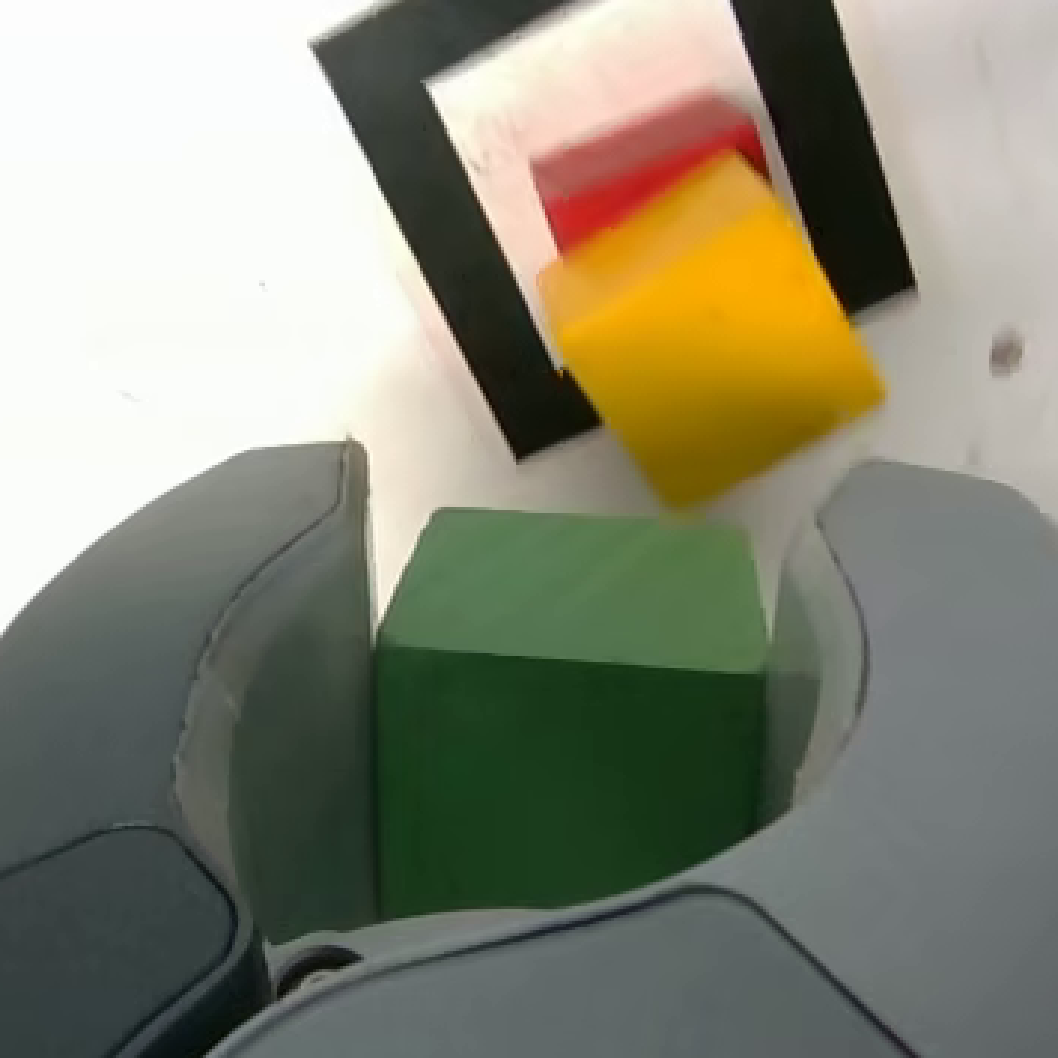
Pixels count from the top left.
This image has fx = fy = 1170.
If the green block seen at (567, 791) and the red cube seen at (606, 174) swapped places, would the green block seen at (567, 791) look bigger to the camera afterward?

no

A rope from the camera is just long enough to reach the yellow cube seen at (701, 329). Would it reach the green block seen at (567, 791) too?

yes

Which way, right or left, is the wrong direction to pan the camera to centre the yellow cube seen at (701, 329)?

left

